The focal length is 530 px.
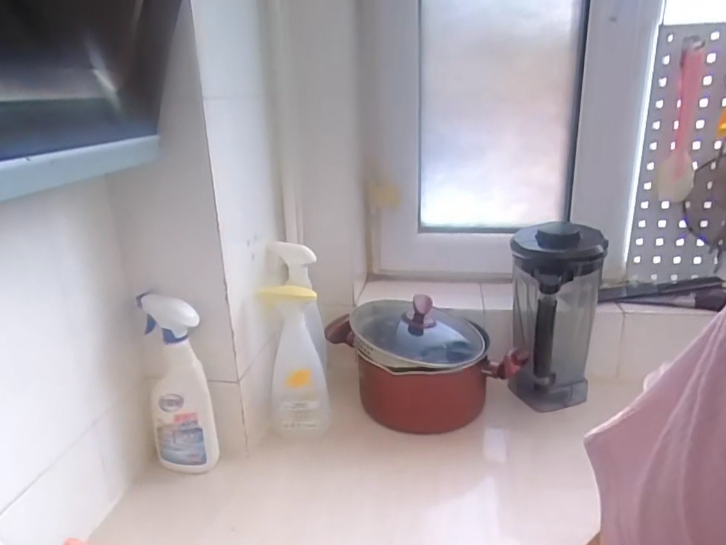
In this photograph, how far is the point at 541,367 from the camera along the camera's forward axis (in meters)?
0.85

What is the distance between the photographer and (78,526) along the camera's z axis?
716mm

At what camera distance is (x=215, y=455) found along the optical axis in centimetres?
82.6

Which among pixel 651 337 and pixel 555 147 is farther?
pixel 555 147

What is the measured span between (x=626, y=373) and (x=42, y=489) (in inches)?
39.52

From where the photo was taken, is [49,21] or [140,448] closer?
[49,21]

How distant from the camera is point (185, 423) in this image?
801 millimetres

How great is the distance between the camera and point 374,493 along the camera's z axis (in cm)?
84.5

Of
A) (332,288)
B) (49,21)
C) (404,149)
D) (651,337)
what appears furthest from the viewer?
(332,288)

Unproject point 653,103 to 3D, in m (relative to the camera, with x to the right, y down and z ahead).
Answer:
(0.522, -0.303, 0.961)

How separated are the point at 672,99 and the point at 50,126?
0.95 meters

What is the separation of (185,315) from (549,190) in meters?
0.87

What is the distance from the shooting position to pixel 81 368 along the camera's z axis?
75.6cm

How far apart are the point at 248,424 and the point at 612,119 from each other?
2.805 feet

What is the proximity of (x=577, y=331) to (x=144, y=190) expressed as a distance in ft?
2.38

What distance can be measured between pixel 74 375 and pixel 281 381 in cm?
31.8

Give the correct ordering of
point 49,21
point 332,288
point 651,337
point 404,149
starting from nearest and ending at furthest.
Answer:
point 49,21 → point 651,337 → point 404,149 → point 332,288

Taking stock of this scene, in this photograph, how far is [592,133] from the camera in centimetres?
100.6

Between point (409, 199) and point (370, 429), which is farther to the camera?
point (409, 199)

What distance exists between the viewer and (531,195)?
4.044 ft

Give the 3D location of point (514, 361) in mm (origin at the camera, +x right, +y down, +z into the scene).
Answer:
(244, 143, 857)

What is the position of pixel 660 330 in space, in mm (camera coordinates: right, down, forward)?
(558, 109, 1001)

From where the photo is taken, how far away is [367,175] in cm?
119.6
